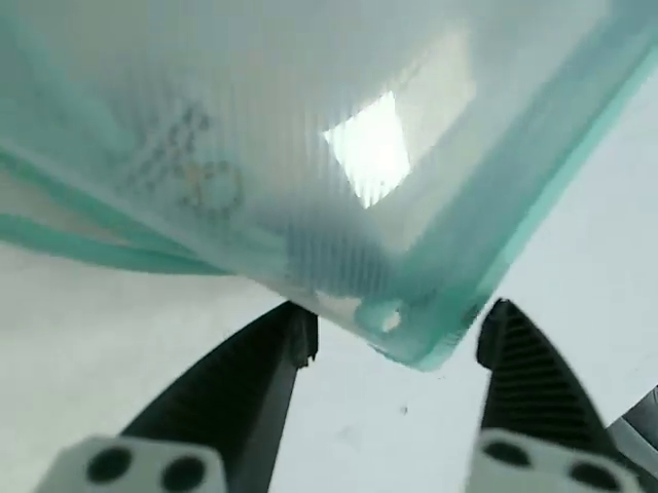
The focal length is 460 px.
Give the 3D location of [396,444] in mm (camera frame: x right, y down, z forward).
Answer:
(30, 103, 242)

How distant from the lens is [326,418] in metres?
0.207

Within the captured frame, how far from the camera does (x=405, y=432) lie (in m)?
0.242

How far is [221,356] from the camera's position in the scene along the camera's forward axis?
106 millimetres

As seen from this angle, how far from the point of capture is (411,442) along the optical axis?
0.814ft

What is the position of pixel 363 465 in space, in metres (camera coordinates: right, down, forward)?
(0.012, 0.111, 0.237)

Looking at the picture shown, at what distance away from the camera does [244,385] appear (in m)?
0.099

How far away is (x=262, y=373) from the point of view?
0.102 m

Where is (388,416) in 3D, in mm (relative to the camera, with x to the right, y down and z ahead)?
(24, 84, 229)

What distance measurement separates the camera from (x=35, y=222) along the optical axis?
0.125 metres

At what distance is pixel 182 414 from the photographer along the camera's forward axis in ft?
0.294

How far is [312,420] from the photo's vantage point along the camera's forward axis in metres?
0.204
